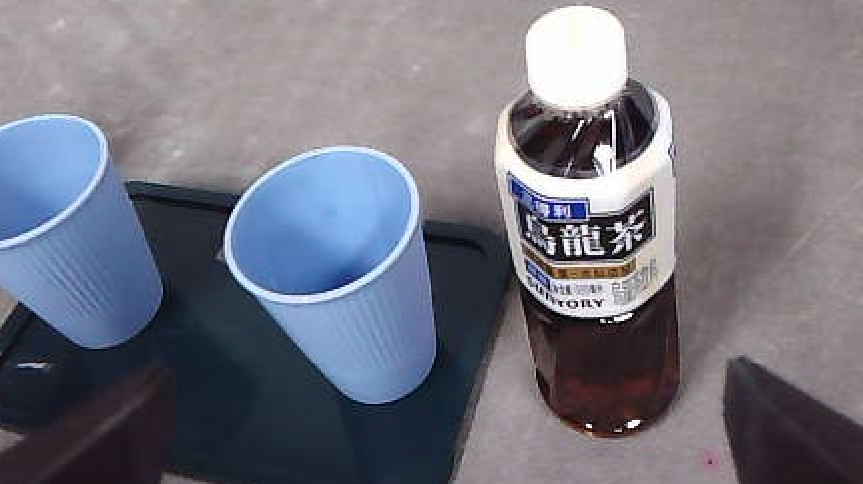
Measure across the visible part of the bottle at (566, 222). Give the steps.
Physical span ≈ 5.6 cm
Opposite edges: (506, 224), (671, 220)
Apparent span = √((671 − 506)² + (224 − 220)²) = 165 px
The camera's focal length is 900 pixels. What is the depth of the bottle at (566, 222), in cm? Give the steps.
Distance = focal length × physical span / apparent span = 900 × 5.6 / 165 = 30.5 cm
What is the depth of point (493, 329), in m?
0.446
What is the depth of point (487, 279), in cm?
46.3
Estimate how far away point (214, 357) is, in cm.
45.9
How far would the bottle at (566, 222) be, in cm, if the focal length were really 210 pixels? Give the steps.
Distance = focal length × physical span / apparent span = 210 × 5.6 / 165 = 7.1 cm
